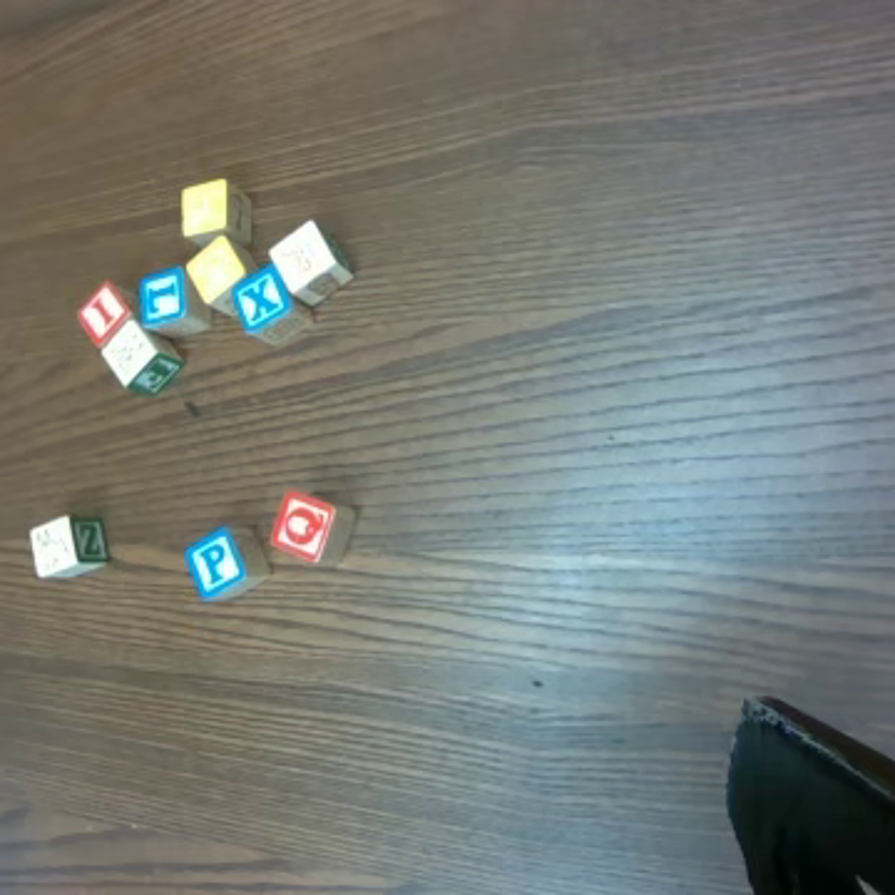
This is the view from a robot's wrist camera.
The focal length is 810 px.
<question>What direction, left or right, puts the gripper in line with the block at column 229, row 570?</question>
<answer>The block at column 229, row 570? left.</answer>
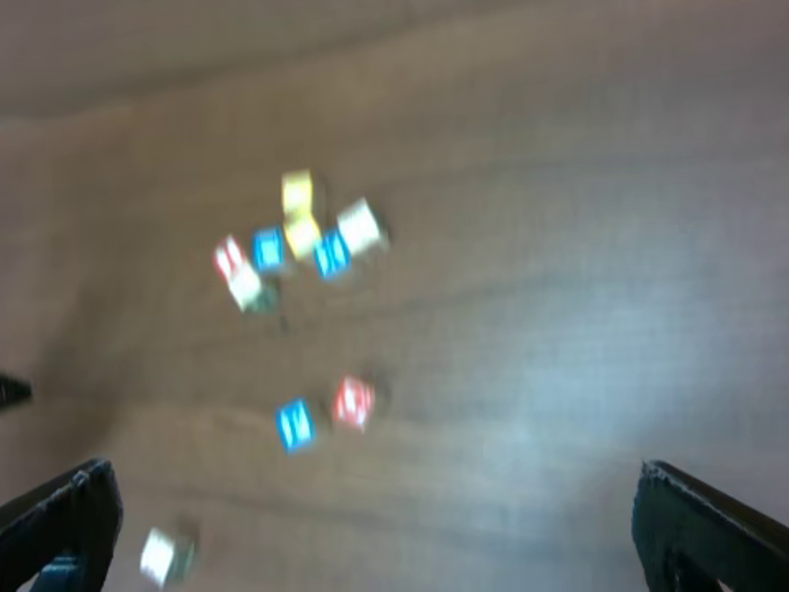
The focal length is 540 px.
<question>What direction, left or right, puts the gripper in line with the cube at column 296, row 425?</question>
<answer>The cube at column 296, row 425? left.</answer>
